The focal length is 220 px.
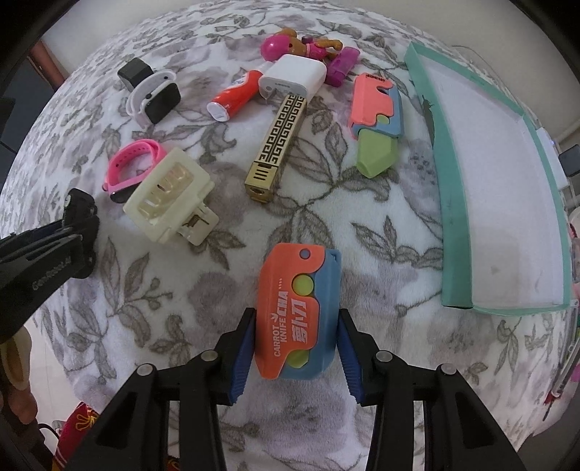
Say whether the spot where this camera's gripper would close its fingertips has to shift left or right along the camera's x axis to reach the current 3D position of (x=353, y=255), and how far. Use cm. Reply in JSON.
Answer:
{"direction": "right", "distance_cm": 3.5}

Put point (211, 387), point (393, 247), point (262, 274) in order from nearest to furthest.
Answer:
1. point (211, 387)
2. point (262, 274)
3. point (393, 247)

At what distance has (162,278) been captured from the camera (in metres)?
0.126

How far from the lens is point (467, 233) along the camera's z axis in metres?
0.101

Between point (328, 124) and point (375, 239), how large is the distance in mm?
94

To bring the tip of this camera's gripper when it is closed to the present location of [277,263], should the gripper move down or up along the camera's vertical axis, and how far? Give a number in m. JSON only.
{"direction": "up", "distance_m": 0.032}

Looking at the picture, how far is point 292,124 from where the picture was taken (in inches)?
4.88

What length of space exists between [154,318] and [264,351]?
0.080 meters

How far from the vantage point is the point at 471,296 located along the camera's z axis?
9.3 cm

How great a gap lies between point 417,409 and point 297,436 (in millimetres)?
86

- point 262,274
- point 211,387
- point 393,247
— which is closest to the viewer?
point 211,387

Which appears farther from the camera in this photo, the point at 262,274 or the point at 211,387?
the point at 262,274

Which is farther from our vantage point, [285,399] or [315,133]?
[315,133]

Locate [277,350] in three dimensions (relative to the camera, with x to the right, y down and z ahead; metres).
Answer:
(-0.008, 0.044, 0.097)

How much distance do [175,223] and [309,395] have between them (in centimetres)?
12.6

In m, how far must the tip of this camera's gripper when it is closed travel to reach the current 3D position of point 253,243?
0.050

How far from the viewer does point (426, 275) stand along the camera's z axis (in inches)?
5.03

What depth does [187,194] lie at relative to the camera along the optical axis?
11.2 centimetres

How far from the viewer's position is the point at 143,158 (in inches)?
5.53

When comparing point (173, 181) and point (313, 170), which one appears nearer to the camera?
point (173, 181)

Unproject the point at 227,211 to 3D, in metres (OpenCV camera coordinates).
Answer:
(-0.041, -0.027, 0.133)

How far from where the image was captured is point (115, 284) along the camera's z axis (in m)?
0.123

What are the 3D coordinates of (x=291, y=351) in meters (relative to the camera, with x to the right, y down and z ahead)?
(-0.001, 0.045, 0.098)

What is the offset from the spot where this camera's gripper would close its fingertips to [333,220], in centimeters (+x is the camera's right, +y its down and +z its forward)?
(2.3, -5.7, 0.4)

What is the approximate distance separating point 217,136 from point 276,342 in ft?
0.478

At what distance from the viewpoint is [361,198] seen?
0.136 meters

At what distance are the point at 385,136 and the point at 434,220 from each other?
6.8 centimetres
